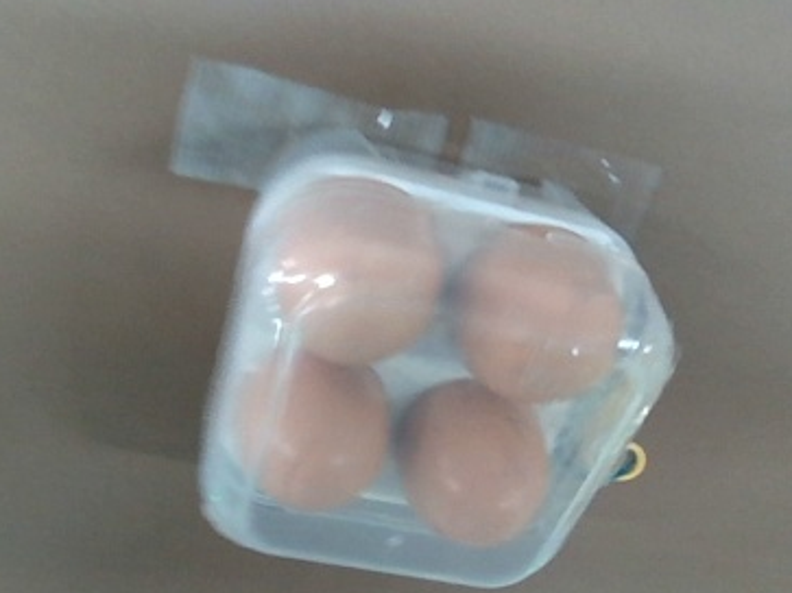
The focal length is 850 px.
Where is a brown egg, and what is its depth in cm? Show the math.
Location: (474, 461)
Endpoints: (475, 382), (475, 543)
Size in pixels = 543 - 382 = 161 px
Physical size ≈ 4.4 cm
Distance = focal length × physical size / size in pixels = 850 × 4.4 / 161 = 23.2 cm
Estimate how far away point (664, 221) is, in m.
0.248
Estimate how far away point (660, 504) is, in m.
0.310
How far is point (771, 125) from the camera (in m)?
0.235
